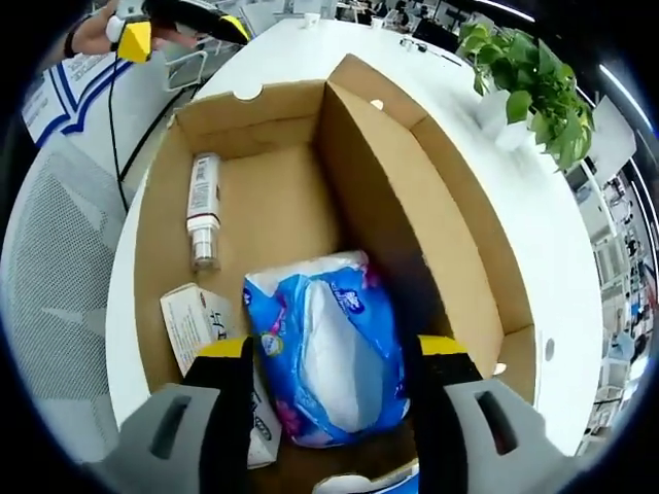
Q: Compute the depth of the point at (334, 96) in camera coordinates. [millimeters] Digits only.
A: 165
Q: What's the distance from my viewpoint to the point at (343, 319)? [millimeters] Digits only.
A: 121
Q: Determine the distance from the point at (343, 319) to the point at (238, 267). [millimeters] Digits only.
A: 106
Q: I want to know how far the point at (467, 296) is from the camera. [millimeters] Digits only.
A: 124
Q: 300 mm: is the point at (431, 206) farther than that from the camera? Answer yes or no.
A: no
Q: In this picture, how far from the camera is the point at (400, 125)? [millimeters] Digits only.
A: 235
